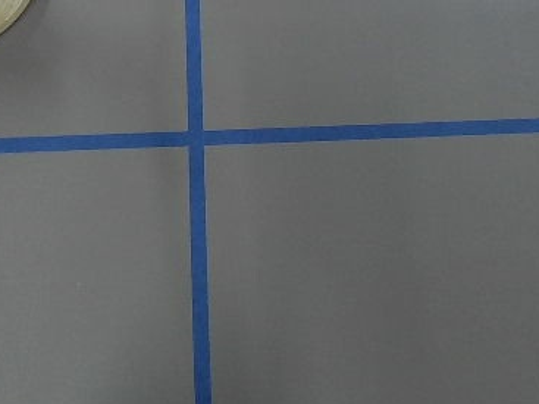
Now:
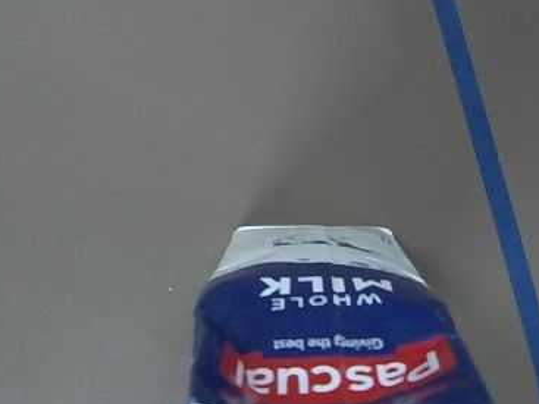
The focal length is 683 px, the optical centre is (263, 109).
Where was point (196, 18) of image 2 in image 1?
[5, 343]
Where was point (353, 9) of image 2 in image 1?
[129, 363]
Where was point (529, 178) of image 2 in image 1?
out of view
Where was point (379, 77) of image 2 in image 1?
out of view
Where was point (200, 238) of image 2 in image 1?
out of view
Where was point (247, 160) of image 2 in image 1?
out of view
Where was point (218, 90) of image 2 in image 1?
out of view
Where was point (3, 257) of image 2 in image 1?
out of view
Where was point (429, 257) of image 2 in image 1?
out of view
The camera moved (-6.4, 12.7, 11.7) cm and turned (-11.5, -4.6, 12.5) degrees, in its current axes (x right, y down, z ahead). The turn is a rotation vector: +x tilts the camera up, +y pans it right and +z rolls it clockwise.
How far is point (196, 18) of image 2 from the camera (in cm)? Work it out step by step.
Match in image 1: (5, 343)
Lens distortion: small
Without the rotation = (5, 343) rotated by (11.5, 4.6, -12.5) degrees = (115, 235)
Shift in y = 235 - 18 = 217 px
Pixels from centre = 235 - 109 = 126 px
Depth = (focal length × move down - pixels from centre × move ahead) / shift = (683 × 12.7 - 126 × 11.7) / 217 = (8674.1 - 1474.2) / 217 = 7199.9 / 217 = 33.2 cm
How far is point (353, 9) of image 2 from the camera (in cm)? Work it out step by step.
Match in image 1: (129, 363)
Lens distortion: small
Without the rotation = (129, 363) rotated by (11.5, 4.6, -12.5) degrees = (230, 231)
Shift in y = 231 - 9 = 222 px
Pixels from centre = 231 - 109 = 122 px
Depth = (focal length × move down - pixels from centre × move ahead) / shift = (683 × 12.7 - 122 × 11.7) / 222 = (8674.1 - 1427.4) / 222 = 7246.7 / 222 = 32.6 cm
